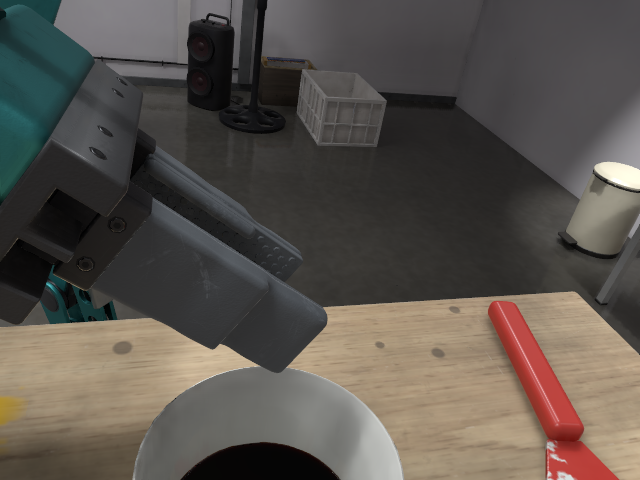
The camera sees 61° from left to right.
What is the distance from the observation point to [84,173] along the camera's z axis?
0.404ft

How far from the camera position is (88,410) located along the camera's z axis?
0.324 meters

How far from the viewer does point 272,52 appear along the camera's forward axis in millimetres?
3568

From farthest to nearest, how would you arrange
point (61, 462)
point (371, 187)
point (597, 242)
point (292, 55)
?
point (292, 55) > point (371, 187) > point (597, 242) > point (61, 462)

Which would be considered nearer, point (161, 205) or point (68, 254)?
point (68, 254)

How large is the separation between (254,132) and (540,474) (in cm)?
286.6

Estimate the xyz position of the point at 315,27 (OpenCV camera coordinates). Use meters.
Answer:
(-0.030, -1.395, 3.551)

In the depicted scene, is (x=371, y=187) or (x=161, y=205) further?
(x=371, y=187)

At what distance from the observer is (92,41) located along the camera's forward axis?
128.04 inches

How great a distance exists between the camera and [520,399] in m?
0.384

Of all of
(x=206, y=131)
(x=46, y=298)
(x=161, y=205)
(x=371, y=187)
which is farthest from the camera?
(x=206, y=131)

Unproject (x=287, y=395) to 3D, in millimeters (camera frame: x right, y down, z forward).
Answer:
(-14, 69, 239)

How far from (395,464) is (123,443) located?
0.587ft

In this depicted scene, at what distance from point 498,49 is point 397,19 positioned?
0.704m

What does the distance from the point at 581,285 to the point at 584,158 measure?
1.000m

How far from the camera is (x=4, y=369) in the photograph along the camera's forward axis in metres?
0.341

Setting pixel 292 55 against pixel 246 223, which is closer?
pixel 246 223

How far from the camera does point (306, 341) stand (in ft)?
0.618

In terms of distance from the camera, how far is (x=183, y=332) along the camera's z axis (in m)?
0.170

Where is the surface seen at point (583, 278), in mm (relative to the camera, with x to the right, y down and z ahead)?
(1104, 161, 2265)

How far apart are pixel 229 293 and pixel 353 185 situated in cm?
254.3

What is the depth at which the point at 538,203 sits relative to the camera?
2829mm

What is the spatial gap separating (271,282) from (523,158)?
346.5 cm
